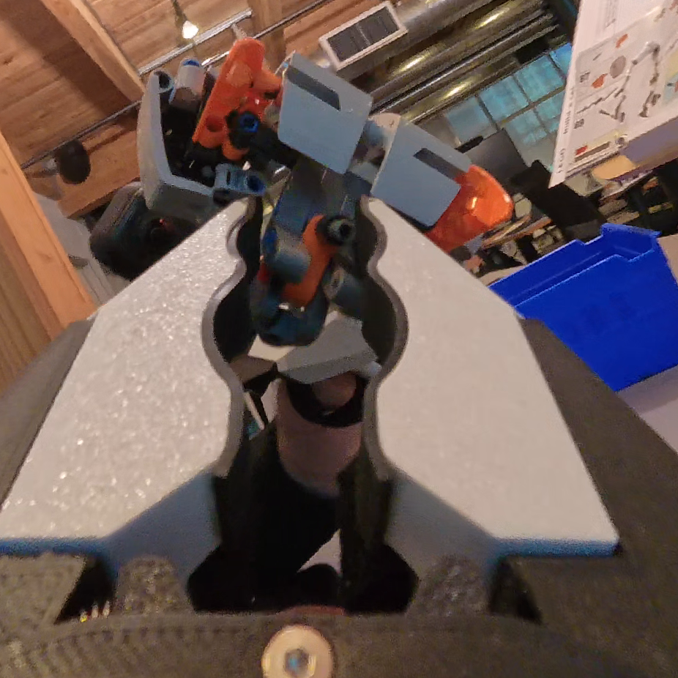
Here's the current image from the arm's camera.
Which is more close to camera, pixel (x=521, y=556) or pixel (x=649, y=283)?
Pixel (x=521, y=556), by the look of it.

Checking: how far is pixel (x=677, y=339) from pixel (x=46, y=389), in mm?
That's roughly 514 mm.

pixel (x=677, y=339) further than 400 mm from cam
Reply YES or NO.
YES

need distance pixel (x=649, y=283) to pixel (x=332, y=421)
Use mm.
They're about 347 mm apart.

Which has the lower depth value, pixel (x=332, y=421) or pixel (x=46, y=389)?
The closer one is pixel (x=46, y=389).

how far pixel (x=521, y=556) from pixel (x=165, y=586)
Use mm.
Just about 37 mm.

